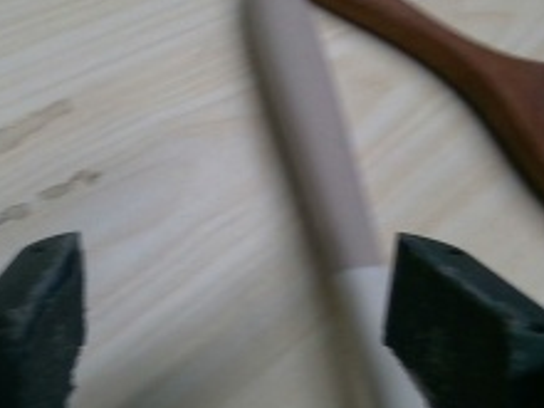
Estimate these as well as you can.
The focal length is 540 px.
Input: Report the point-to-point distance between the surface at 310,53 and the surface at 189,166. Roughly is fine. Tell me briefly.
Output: Looks like 6 cm.
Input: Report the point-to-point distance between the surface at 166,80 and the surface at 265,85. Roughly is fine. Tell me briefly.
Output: Looks like 3 cm.
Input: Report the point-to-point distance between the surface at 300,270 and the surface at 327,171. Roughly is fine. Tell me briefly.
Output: Looks like 3 cm.
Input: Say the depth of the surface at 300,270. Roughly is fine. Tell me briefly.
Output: The surface at 300,270 sits about 16 cm away.
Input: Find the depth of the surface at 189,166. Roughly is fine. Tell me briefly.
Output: Estimated at 17 cm.
